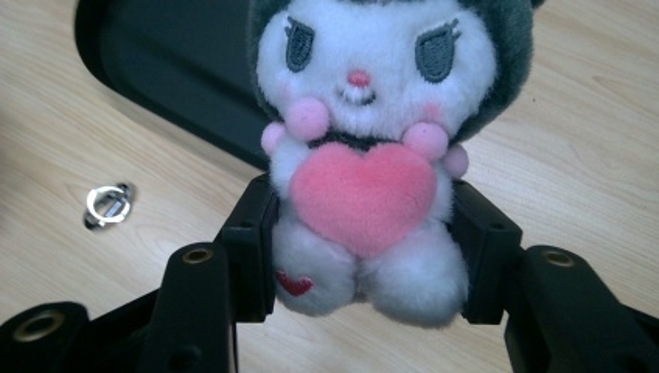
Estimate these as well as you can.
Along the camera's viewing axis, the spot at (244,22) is 303 mm out.
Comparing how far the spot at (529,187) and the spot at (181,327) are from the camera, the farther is the spot at (529,187).
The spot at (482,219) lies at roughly 77 mm from the camera.
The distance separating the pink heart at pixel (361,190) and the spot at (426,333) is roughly 225 mm.
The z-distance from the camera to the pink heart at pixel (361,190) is 70 mm.
